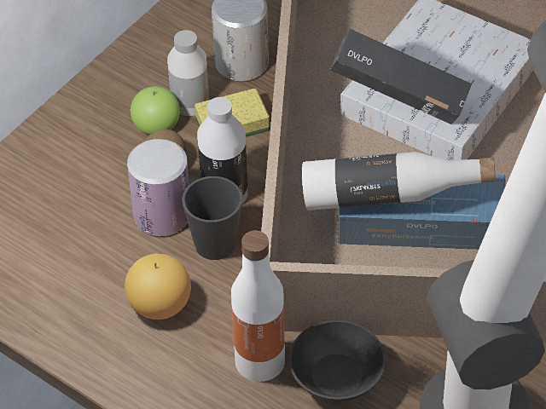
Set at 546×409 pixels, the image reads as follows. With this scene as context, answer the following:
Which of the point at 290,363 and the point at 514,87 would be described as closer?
the point at 290,363

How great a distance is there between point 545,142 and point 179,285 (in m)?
0.60

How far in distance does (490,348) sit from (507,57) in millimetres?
635

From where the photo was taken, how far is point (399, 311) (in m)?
2.27

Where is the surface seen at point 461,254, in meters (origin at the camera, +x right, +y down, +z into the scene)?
(0.237, 0.062, 2.385)

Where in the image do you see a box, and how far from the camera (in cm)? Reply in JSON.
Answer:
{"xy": [458, 56], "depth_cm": 254.6}

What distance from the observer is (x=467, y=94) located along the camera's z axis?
244.1 centimetres

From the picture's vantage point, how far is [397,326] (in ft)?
7.53

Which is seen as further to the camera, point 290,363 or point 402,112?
point 402,112

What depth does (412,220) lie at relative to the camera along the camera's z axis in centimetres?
233.7

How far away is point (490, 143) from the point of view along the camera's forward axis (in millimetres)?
2502

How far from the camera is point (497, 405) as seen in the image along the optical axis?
2.14 metres

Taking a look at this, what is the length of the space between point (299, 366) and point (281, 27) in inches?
18.80

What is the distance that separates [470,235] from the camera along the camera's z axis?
92.94 inches

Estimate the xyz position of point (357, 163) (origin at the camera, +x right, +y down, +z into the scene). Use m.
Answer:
(0.102, -0.050, 2.307)

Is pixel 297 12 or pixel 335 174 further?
pixel 297 12

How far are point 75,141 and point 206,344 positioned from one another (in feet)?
1.25

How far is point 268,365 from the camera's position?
2.25 meters
